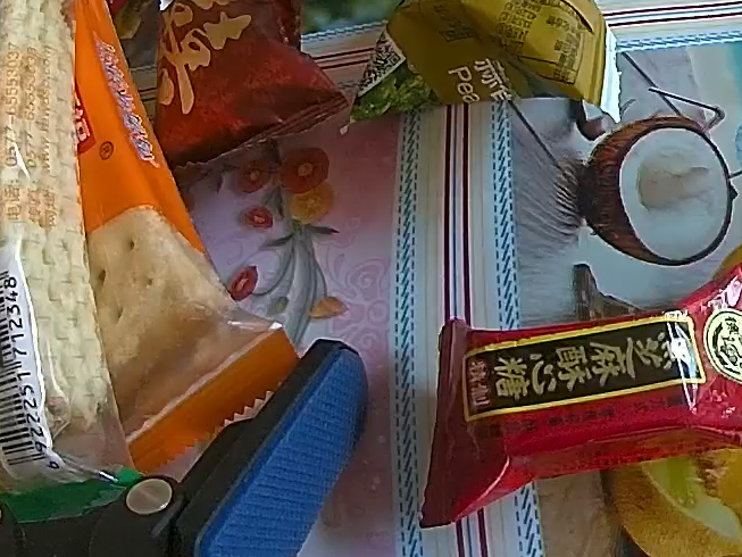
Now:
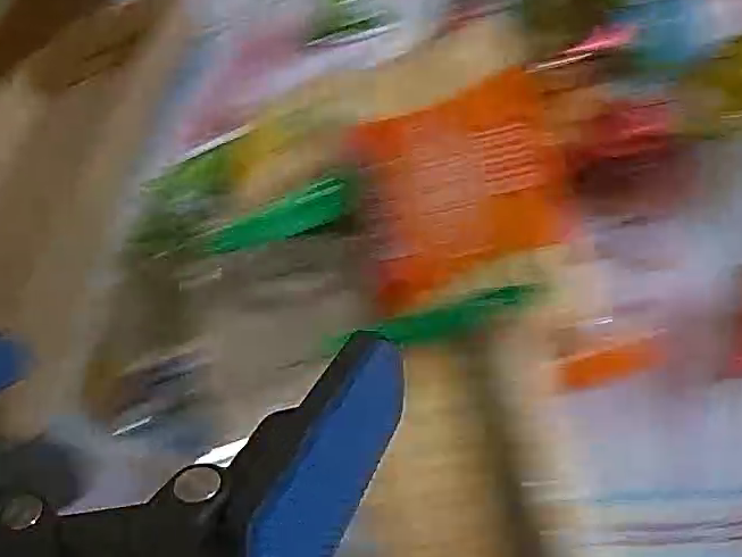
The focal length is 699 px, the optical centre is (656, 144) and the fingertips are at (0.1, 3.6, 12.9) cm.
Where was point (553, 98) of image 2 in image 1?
[191, 34]
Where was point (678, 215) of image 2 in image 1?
[381, 225]
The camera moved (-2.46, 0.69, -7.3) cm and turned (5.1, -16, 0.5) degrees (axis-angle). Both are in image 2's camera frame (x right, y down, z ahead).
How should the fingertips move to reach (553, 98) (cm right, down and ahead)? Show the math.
In image 1: (191, 34)
Lens distortion: too large to triangulate
Estimated depth ≈ 21.8 cm
Right of the camera = (x - centre x) * depth / focal length = (553 - 656) * 21.8 / 699 = -3.2 cm
Down from the camera = (y - centre y) * depth / focal length = (98 - 144) * 21.8 / 699 = -1.4 cm
From the fingertips = (right, down, depth) - fingertips = (-3.2, -1.4, 21.8) - (0.1, 3.6, 12.9) = (-3.3, -5.0, 8.9) cm
Is that point where the fingertips would close? no
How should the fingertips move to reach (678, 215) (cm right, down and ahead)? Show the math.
In image 1: (381, 225)
Lens distortion: too large to triangulate
Estimated depth ≈ 21.4 cm
Right of the camera = (x - centre x) * depth / focal length = (678 - 656) * 21.4 / 699 = 0.7 cm
Down from the camera = (y - centre y) * depth / focal length = (215 - 144) * 21.4 / 699 = 2.2 cm
From the fingertips = (right, down, depth) - fingertips = (0.7, 2.2, 21.4) - (0.1, 3.6, 12.9) = (0.6, -1.4, 8.5) cm
Is that point where the fingertips would close? no
